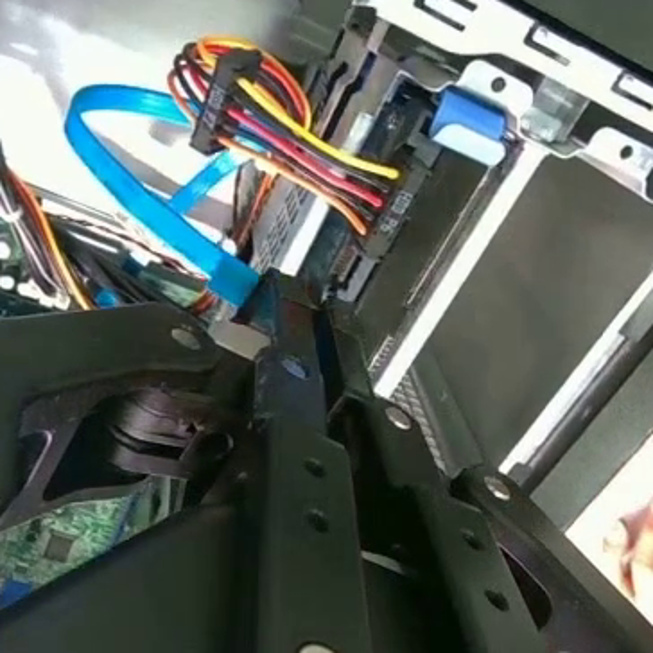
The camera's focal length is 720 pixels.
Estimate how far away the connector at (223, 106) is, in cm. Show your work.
Real size ≈ 2.5 cm
Edges: (207, 155), (243, 51)
Size in the image = sqrt((243 - 207)^2 + (155 - 51)^2) = 110 px
Depth = focal length * real size / size in the image = 720 * 2.5 / 110 = 16.4 cm
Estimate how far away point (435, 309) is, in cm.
18.8
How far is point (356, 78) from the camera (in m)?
0.202
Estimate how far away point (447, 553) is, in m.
0.087
